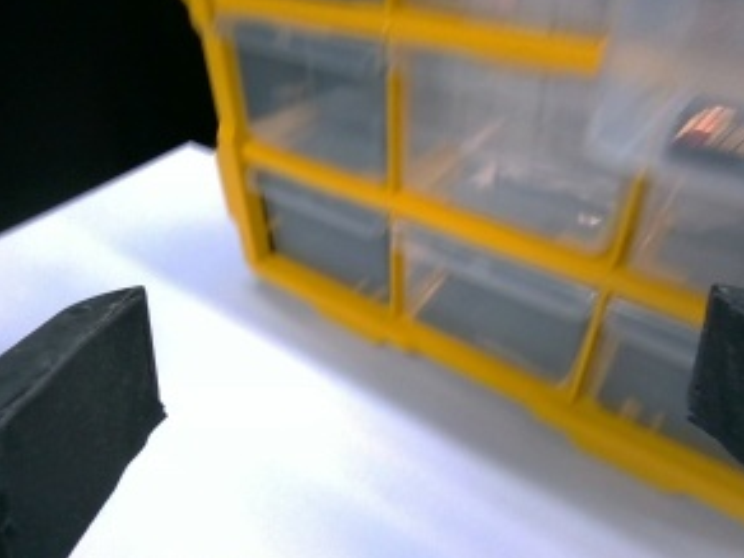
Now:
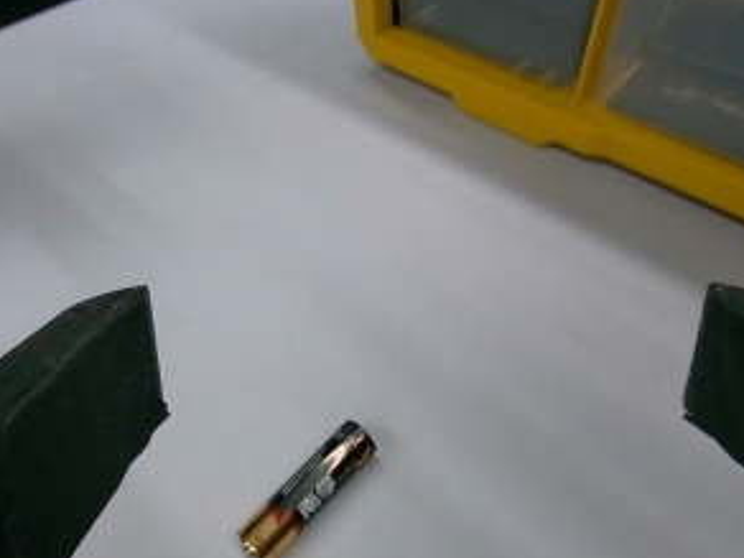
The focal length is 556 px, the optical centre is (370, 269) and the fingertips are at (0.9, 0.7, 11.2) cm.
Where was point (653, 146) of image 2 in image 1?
[445, 347]
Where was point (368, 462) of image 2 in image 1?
out of view
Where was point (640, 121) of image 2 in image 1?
[435, 329]
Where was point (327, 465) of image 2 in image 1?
out of view
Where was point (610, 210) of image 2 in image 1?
[422, 394]
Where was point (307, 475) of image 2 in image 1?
out of view
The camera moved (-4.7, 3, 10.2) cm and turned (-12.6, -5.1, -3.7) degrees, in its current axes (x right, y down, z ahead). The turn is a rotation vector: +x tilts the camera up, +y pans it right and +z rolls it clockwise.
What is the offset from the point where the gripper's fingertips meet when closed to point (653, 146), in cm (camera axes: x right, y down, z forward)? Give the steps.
Match in image 1: (445, 347)
Lens distortion: small
With the camera's turn undone = (445, 347) rotated by (12.6, 5.1, 3.7) degrees = (494, 231)
Shift in x = 494 - 653 = -159 px
Pixels from centre = 494 - 370 = 124 px
Depth = (focal length * move right - pixels from centre * move ahead) / shift = (556 * (-4.7) - 124 * 10.2) / (-159) = (-2613.2 - 1264.8) / (-159) = -3878 / (-159) = 24.4 cm
Right of the camera = (x - centre x) * depth / focal length = (653 - 370) * 24.4 / 556 = 12.4 cm
Down from the camera = (y - centre y) * depth / focal length = (146 - 269) * 24.4 / 556 = -5.4 cm
Offset = (right, down, depth) - fingertips = (12.4, -5.4, 24.4) - (0.9, 0.7, 11.2) = (11.5, -6.1, 13.2) cm
Between the fingers? no
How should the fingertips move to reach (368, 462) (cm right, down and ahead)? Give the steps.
Match in image 1: out of view, so can't triangulate
Estimated depth: about 18.3 cm
Right of the camera = (x - centre x) * depth / focal length = (368 - 370) * 18.3 / 556 = -0.1 cm
Down from the camera = (y - centre y) * depth / focal length = (462 - 269) * 18.3 / 556 = 6.4 cm
Offset = (right, down, depth) - fingertips = (-0.1, 6.4, 18.3) - (0.9, 0.7, 11.2) = (-1.0, 5.7, 7.1) cm
Between the fingers? no
